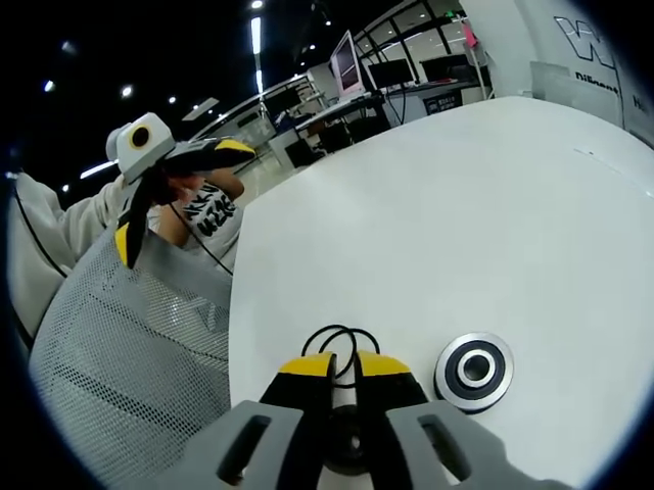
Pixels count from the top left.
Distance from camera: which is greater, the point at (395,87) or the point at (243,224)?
The point at (395,87)
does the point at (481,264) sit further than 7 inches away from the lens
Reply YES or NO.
NO
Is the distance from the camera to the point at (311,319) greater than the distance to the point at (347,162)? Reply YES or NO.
NO
